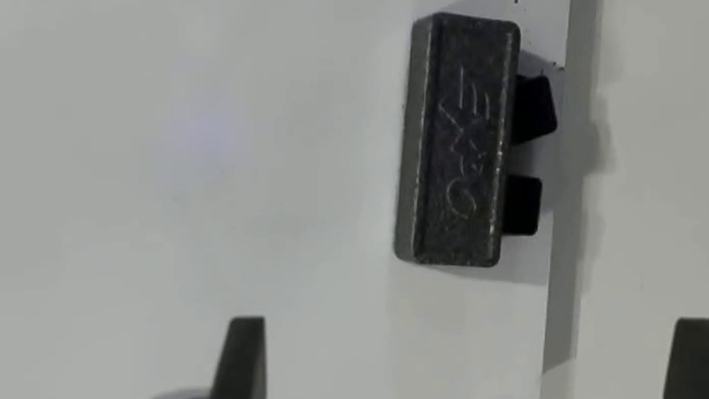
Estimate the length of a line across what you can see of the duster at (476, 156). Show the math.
Real size: about 12.6 cm
Edge pixels: (466, 266), (489, 18)
Size in the image = sqrt((489 - 466)^2 + (266 - 18)^2) = 249 px
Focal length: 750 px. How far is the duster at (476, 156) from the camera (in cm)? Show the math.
Distance from the camera = focal length * real size / size in the image = 750 * 12.6 / 249 = 38.0 cm
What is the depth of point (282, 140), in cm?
37.2
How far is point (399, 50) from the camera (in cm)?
39.3
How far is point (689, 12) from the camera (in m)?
0.509
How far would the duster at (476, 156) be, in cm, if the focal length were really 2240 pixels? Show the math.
Distance from the camera = focal length * real size / size in the image = 2240 * 12.6 / 249 = 113.3 cm
